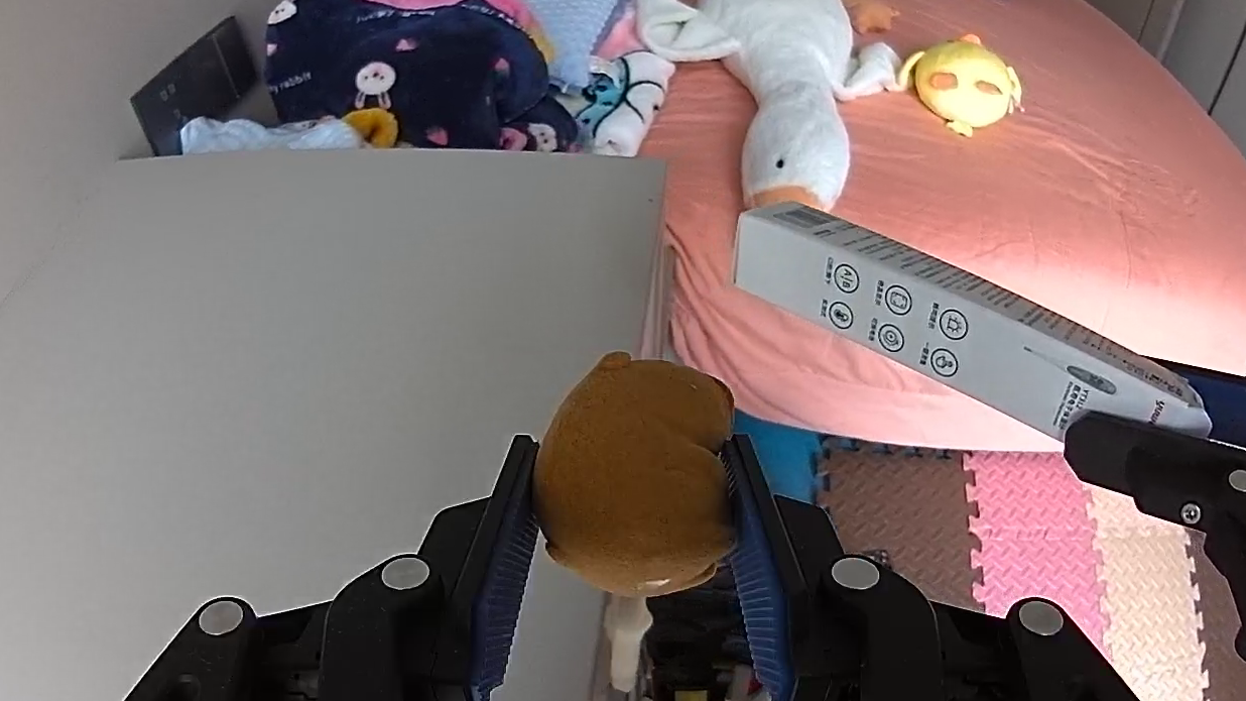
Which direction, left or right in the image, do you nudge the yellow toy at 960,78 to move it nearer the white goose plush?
left
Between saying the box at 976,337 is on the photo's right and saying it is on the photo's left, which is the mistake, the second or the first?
the second
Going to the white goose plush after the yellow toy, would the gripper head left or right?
left
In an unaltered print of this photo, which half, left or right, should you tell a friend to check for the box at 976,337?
right
